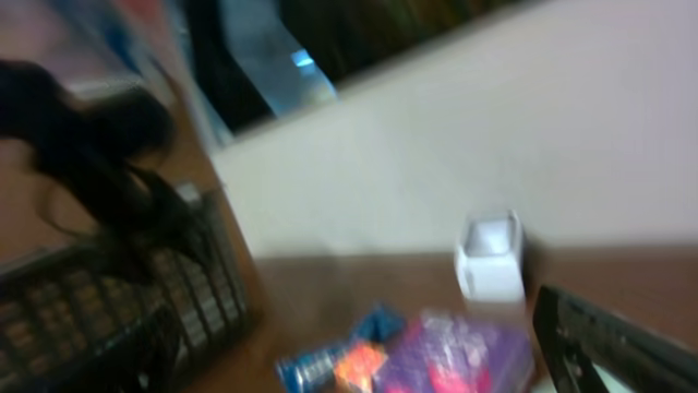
Give the two-axis move, ignoring depth, that centers the gripper on the purple pack. Use a full sentence. The alignment correction needed for the purple pack in the tool frame is 105 mm right and 210 mm down.
Guess how far the purple pack is from the lens. Use a full sentence. The estimated depth of the purple pack from the camera is 339 mm.
